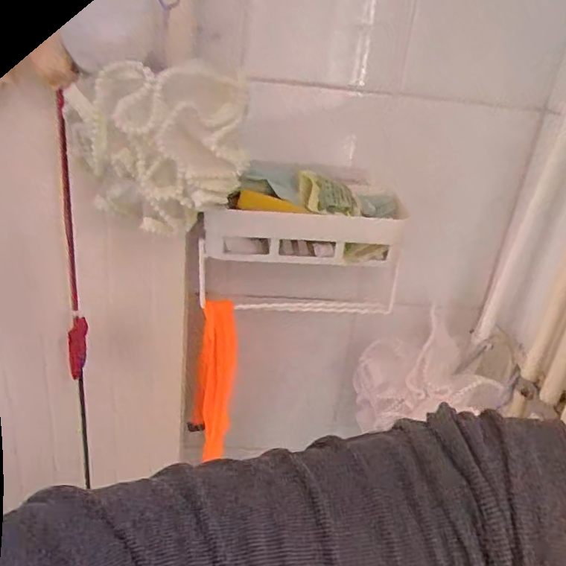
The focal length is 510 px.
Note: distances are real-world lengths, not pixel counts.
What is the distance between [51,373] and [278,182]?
0.373 m

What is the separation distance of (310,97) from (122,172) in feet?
1.147

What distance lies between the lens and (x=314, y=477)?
0.749 feet

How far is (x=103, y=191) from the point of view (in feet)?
1.689

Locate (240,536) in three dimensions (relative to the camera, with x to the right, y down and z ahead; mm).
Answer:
(-17, 102, 205)

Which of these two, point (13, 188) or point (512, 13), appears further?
point (512, 13)

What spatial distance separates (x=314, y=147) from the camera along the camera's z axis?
92.7cm

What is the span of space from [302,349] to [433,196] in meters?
0.340

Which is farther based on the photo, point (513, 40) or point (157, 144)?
point (513, 40)

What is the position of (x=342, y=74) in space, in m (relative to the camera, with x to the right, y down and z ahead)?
(0.098, -0.345, 0.847)

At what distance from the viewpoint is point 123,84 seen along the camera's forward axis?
0.441 m

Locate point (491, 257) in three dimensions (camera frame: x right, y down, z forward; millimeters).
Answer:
(321, -40, 784)

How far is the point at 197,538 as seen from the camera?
0.201 m

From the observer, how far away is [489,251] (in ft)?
2.564

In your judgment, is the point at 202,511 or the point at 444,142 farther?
the point at 444,142

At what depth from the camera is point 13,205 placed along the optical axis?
53.9cm

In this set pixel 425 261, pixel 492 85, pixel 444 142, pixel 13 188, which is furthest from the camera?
pixel 492 85

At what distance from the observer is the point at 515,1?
0.828 m

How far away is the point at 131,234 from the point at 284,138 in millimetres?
378

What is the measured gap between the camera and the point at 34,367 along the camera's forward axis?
2.102 feet

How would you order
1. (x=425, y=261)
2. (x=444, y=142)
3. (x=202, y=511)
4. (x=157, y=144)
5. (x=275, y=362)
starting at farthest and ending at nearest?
(x=275, y=362) → (x=425, y=261) → (x=444, y=142) → (x=157, y=144) → (x=202, y=511)

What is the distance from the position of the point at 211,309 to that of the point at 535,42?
2.487 feet

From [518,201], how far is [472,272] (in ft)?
0.438
